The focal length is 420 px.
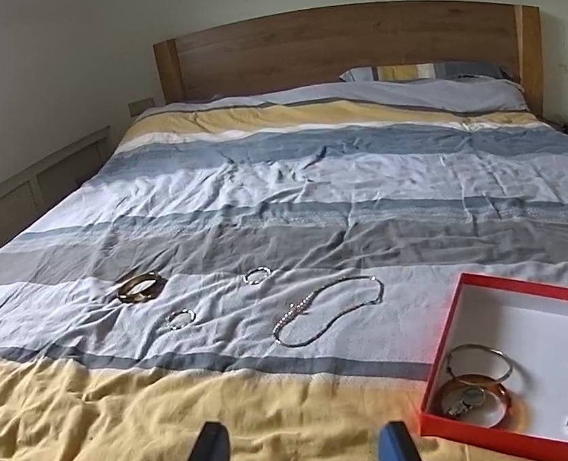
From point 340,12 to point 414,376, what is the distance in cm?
182.0

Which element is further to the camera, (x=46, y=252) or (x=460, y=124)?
(x=460, y=124)

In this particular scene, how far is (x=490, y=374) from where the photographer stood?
1.177 ft

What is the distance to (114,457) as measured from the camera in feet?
1.07

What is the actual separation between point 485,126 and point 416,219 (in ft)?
2.75

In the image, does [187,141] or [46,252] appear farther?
[187,141]

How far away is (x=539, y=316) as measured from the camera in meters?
0.41

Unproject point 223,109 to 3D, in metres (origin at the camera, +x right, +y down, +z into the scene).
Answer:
(-0.251, -0.519, 1.712)

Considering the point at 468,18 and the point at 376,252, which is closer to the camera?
the point at 376,252

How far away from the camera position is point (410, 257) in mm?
580

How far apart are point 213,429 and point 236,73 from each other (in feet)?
6.81

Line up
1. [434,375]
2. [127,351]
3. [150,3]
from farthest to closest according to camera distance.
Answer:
[150,3]
[127,351]
[434,375]

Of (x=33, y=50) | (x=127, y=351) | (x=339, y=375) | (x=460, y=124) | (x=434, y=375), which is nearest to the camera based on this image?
(x=434, y=375)

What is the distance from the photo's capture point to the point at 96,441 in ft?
1.16

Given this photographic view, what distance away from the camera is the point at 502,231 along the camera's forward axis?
61.3 cm

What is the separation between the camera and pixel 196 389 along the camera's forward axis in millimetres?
407

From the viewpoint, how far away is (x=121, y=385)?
1.412ft

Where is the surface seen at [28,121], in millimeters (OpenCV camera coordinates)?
(-1224, -596, 1725)

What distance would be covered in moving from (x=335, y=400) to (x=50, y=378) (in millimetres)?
363

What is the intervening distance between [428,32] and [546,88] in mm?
640

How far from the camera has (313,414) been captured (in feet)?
1.16

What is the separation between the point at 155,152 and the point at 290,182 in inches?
29.96

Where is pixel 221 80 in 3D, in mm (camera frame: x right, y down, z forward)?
(-315, -773, 2016)
